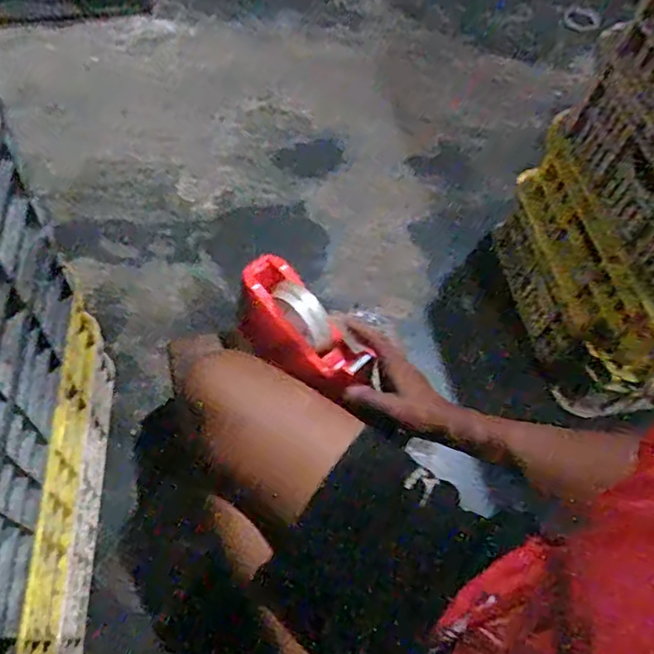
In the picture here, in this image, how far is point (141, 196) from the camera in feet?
3.88

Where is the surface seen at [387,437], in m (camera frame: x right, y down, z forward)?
(0.064, 0.122, 0.630)

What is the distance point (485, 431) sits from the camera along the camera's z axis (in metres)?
0.61

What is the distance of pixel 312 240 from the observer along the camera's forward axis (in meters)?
1.18

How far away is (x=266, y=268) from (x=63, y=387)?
28.6 cm

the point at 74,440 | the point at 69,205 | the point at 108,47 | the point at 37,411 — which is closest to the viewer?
the point at 37,411

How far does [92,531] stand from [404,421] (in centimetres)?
50.3

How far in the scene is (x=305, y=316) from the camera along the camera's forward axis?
67.1cm

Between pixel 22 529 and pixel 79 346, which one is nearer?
pixel 22 529

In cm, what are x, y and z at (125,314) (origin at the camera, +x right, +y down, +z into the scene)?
(-36.0, -2.1, 99.6)

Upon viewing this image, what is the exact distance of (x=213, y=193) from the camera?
45.56 inches

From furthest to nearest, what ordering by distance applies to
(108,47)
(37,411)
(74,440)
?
(108,47) > (74,440) > (37,411)

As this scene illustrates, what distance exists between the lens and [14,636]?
51.7cm

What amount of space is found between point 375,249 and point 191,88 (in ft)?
2.03

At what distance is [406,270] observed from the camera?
1188 mm

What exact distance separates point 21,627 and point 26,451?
0.18m

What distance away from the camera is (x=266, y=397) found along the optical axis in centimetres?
62.0

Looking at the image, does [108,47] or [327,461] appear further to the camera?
[108,47]

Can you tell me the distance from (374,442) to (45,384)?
1.207 ft

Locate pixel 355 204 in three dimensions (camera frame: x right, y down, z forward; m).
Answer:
(0.058, -0.265, 1.303)

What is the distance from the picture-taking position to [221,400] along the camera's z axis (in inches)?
24.36

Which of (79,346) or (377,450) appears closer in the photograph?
(377,450)

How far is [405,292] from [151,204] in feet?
1.82
